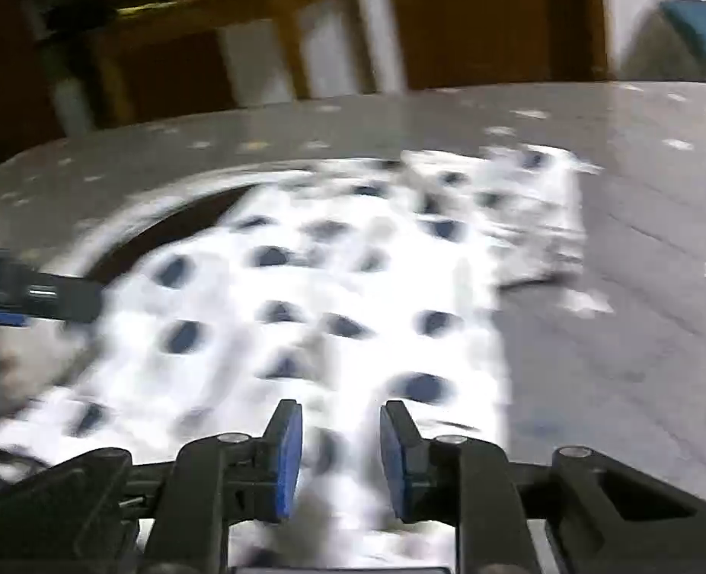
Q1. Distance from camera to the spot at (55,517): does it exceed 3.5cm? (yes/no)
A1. yes

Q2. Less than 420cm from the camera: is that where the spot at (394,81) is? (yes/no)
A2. yes

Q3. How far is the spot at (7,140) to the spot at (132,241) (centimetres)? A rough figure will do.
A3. Somewhere around 367cm.

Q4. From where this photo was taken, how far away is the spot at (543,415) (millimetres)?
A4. Its depth is about 240mm.

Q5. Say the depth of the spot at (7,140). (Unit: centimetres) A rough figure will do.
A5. Approximately 327cm.

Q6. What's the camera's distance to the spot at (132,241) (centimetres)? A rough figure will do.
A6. Maybe 47cm.

